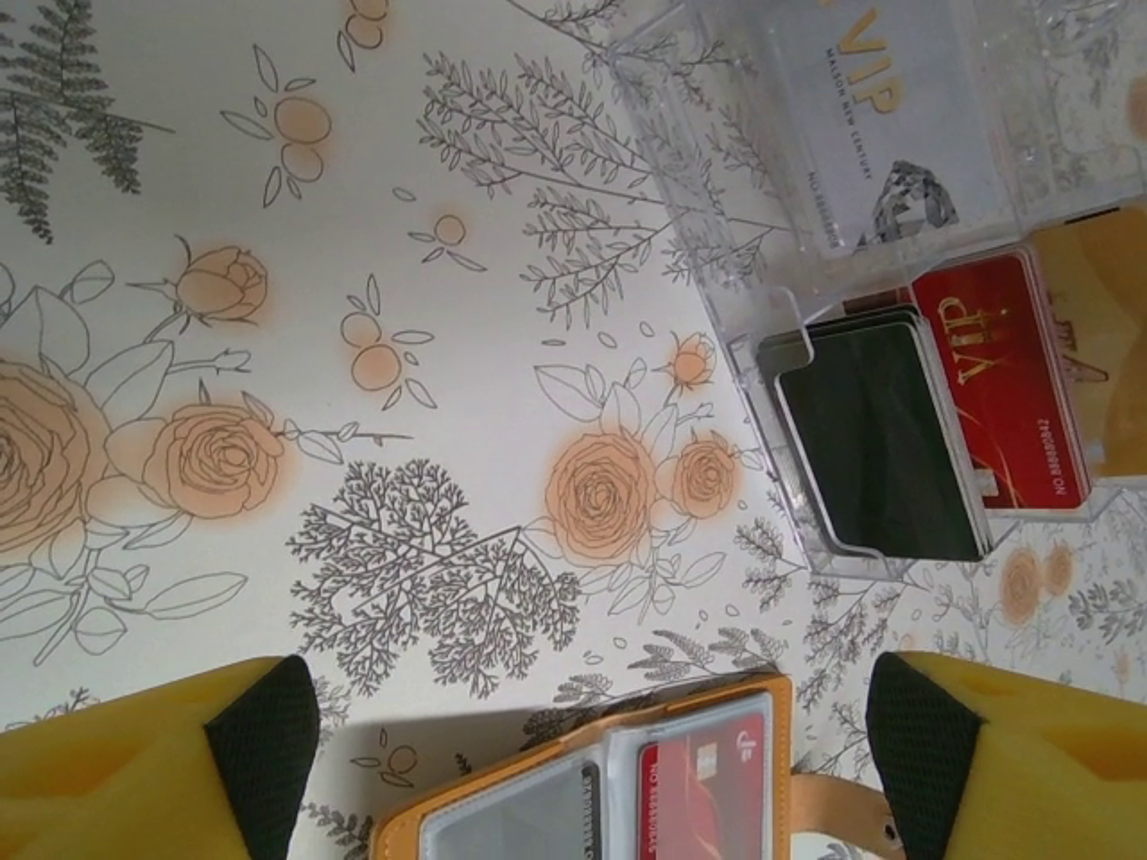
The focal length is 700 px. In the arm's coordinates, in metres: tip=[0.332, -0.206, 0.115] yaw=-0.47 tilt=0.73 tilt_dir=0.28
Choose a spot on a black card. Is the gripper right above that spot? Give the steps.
Black card: pixel (862, 407)
Spot straight below the gripper: (374, 576)
Error right in the picture ≈ 0.149 m
Error up in the picture ≈ 0.043 m
Picture right, in the arm's axes = (cos(yaw), sin(yaw)) = (cos(-0.47), sin(-0.47)) = (0.892, -0.453)
Picture up, in the arm's axes = (-sin(yaw), cos(yaw)) = (0.453, 0.892)
Move = error right × picture right + error up × picture up = 0.149 × (0.892, -0.453) + 0.043 × (0.453, 0.892) = (0.152, -0.029) m
Goal = tip + move = (0.332, -0.206) + (0.152, -0.029) = (0.484, -0.235) m
Distance to move = √(0.152² + (-0.029)²) = 0.155 m
Lined up (within 0.02 m)? 0.155 ≥ 0.02, so no
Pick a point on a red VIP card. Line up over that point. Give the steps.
Red VIP card: pixel (703, 801)
Spot straight below the gripper: (374, 576)
Error right in the picture ≈ 0.102 m
Error up in the picture ≈ -0.083 m
Picture right, in the arm's axes = (cos(yaw), sin(yaw)) = (cos(-0.47), sin(-0.47)) = (0.892, -0.453)
Picture up, in the arm's axes = (-sin(yaw), cos(yaw)) = (0.453, 0.892)
Move = error right × picture right + error up × picture up = 0.102 × (0.892, -0.453) + (-0.083) × (0.453, 0.892) = (0.053, -0.120) m
Goal = tip + move = (0.332, -0.206) + (0.053, -0.120) = (0.385, -0.326) m
Distance to move = √(0.053² + (-0.120)²) = 0.131 m
Lined up already (within 0.02 m)? 0.131 ≥ 0.02, so no
